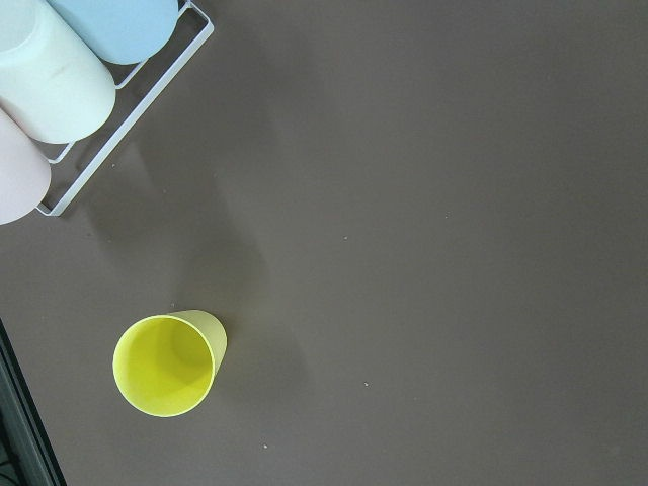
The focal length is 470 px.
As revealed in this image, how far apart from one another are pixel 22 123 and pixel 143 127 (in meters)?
0.117

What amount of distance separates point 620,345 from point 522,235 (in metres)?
0.130

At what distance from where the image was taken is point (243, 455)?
427 mm

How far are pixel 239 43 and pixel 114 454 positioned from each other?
387mm

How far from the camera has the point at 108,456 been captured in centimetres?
43.0

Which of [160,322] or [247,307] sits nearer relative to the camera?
[160,322]

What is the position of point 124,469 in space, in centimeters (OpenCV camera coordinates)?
(-18.4, 20.5, 43.0)

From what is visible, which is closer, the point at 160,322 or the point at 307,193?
the point at 160,322

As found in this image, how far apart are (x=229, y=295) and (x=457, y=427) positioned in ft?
0.772

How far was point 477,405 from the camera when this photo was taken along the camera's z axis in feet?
1.374

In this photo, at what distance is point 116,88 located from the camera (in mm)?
410

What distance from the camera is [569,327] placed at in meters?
0.414

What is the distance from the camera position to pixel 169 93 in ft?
1.369

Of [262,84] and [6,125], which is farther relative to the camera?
[262,84]

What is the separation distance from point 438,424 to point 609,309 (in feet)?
0.593

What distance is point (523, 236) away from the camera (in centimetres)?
41.3

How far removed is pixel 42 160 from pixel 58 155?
0.272ft

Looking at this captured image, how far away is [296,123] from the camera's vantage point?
0.415 m

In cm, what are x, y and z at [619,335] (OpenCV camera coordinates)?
(25.9, 7.9, 41.3)

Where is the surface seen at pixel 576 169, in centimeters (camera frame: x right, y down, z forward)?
(21.9, -6.6, 40.9)

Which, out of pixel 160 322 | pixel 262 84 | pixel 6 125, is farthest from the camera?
pixel 262 84

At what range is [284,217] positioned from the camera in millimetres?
418

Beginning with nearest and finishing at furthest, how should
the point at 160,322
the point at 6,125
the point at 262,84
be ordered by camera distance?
the point at 6,125 < the point at 160,322 < the point at 262,84
